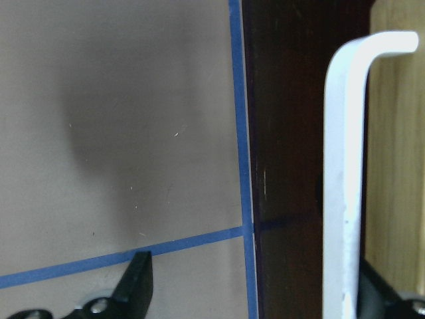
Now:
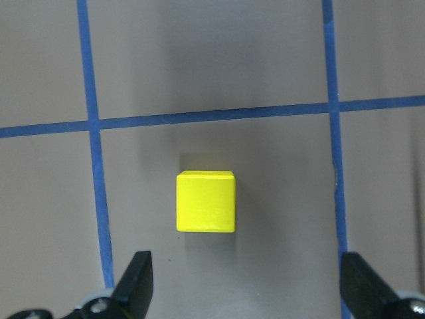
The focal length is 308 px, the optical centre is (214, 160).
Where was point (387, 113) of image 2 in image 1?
out of view
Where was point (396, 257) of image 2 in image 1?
[6, 167]
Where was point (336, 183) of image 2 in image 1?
out of view
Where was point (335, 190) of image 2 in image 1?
out of view
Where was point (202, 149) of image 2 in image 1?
out of view
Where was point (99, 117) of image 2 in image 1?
out of view
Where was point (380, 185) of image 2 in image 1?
out of view
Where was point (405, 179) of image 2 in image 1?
[7, 54]
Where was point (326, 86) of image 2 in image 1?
out of view
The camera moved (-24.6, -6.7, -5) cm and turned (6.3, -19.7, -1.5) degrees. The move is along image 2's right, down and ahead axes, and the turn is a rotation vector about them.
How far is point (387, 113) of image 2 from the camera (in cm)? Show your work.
Match in image 1: out of view, so can't triangulate
Estimated depth ≈ 29.8 cm
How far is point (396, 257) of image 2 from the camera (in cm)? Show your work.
Match in image 1: (6, 167)
Lens distortion: small
Without the rotation = (6, 167) rotated by (-6.3, 19.7, 1.5) degrees = (134, 194)
Shift in x = 134 − 396 = -262 px
Pixels from centre = 134 − 214 = -80 px
Depth = (focal length × move right − pixels from centre × move ahead) / shift = (308 × (-24.6) − (-80) × (-5)) / (-262) = (-7576.8 − 400) / (-262) = -7976.8 / (-262) = 30.4 cm
